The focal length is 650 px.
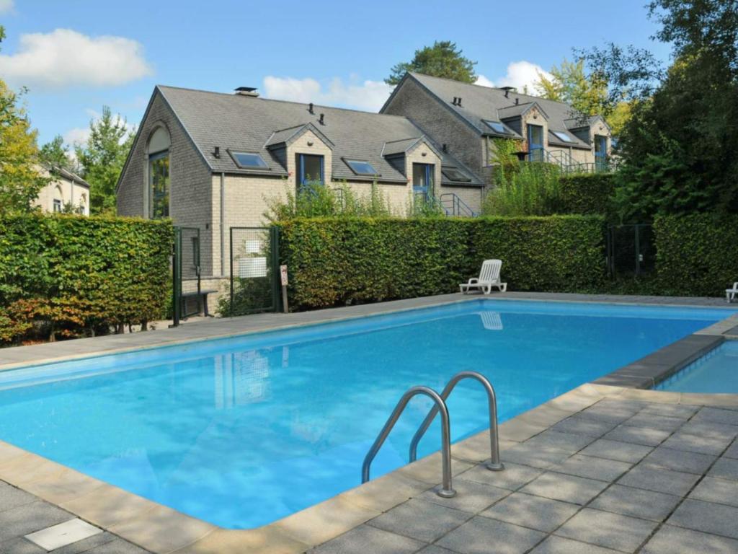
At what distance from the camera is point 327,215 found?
19.1 meters

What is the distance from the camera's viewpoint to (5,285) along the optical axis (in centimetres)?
1096

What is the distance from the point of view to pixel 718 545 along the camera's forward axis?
125 inches

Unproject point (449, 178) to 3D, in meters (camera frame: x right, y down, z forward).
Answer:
(3.50, -4.28, 28.41)

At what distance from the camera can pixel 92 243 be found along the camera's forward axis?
12125mm

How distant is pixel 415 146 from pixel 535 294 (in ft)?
33.4

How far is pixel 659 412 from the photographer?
586cm

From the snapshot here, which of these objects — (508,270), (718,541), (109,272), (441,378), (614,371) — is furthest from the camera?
(508,270)

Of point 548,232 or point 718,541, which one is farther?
point 548,232

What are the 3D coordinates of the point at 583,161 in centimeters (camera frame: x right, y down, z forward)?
(1124, -602, 3422)

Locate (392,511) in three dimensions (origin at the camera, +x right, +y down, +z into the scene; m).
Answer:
(0.13, 1.32, 3.69)

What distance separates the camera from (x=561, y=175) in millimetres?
23953

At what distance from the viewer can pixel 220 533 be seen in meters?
3.47

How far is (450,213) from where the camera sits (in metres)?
27.9

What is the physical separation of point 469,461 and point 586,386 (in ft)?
9.27

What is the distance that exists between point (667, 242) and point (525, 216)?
5.34m

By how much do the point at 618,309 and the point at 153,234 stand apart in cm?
1114

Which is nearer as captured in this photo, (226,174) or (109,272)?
(109,272)

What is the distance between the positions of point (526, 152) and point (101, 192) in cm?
2453

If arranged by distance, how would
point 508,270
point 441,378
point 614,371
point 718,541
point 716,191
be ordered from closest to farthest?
point 718,541
point 614,371
point 441,378
point 716,191
point 508,270

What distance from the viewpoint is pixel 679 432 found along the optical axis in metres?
5.19

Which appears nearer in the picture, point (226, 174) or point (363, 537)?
point (363, 537)

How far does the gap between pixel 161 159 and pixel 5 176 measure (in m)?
7.55
